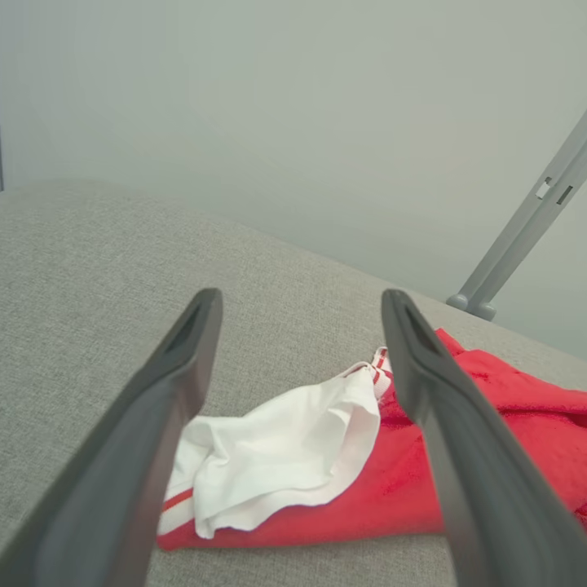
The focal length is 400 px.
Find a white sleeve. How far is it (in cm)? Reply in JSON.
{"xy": [289, 443], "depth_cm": 21.0}
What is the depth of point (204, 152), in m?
0.712
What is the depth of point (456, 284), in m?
0.776
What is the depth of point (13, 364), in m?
0.227
